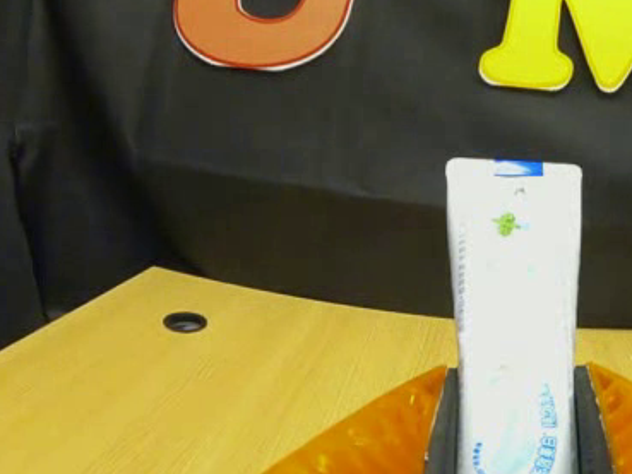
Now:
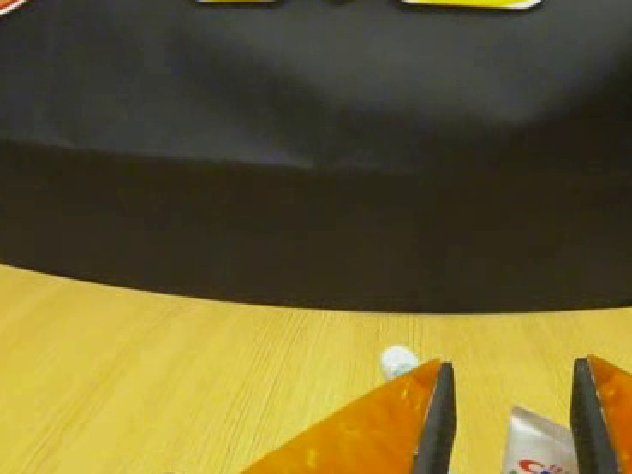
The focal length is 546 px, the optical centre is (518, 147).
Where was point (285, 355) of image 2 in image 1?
hidden
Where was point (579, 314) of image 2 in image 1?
out of view
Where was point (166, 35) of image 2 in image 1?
[461, 110]
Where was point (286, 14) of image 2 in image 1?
[562, 101]
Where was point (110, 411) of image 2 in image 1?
hidden
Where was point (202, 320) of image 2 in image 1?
hidden
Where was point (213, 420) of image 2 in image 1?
hidden
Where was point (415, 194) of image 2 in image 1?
out of view
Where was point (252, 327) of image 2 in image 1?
hidden
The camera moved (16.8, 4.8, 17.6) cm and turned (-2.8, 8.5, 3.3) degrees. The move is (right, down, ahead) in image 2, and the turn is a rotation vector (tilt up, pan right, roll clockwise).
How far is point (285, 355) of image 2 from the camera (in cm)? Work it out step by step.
Match in image 1: hidden, so can't triangulate
Depth: about 39.2 cm
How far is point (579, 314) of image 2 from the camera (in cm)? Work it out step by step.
Match in image 1: out of view, so can't triangulate
Depth: about 52.7 cm
